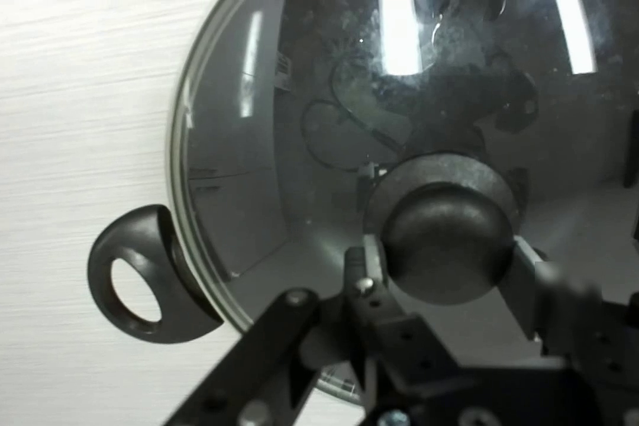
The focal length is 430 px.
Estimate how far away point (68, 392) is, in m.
0.446
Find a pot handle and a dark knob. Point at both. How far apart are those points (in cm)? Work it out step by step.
Pot handle: at (176, 290), depth ≈ 24.5 cm
Dark knob: at (448, 207), depth ≈ 15.3 cm
Difference in the image plane ≈ 14.2 cm
Depth difference = 24.5 − 15.3 = 9.2 cm
Total distance = √(difference in the image plane² + depth difference²) = √(14.2² + 9.2²) = 16.9 cm
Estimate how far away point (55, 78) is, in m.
0.313
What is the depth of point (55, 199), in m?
0.354
